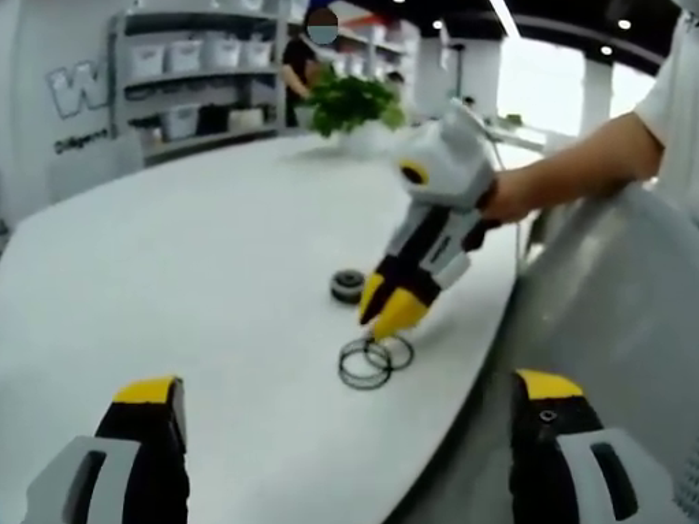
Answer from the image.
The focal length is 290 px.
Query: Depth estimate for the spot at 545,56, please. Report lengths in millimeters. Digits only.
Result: 3054
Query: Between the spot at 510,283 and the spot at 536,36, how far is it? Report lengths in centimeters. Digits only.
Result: 540.6
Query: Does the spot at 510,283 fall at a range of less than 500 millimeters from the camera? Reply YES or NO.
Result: YES
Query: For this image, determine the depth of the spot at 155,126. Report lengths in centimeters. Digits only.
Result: 191.9
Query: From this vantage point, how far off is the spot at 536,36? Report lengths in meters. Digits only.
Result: 2.942
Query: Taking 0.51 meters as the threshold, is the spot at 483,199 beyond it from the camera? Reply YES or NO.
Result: NO
